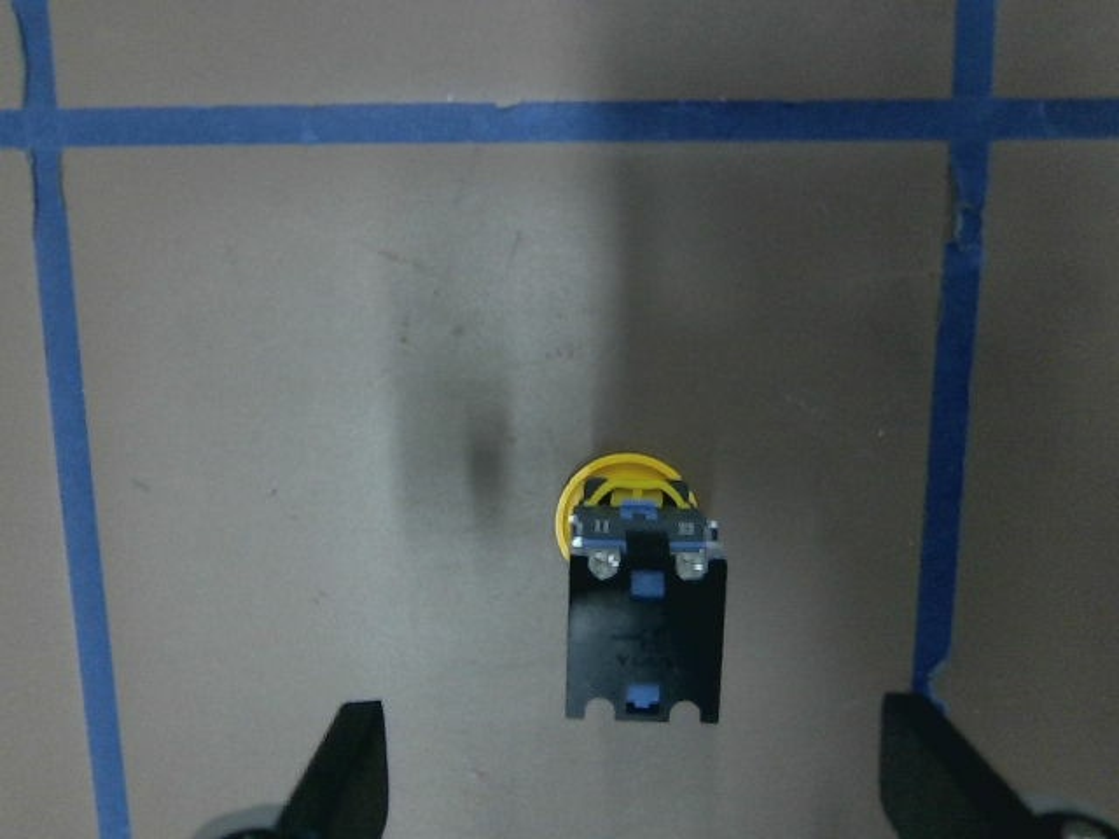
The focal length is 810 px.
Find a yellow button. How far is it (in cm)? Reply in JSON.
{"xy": [639, 603], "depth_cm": 15.1}
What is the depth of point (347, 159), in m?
0.21
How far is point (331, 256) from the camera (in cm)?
21.4
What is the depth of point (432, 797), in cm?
24.1
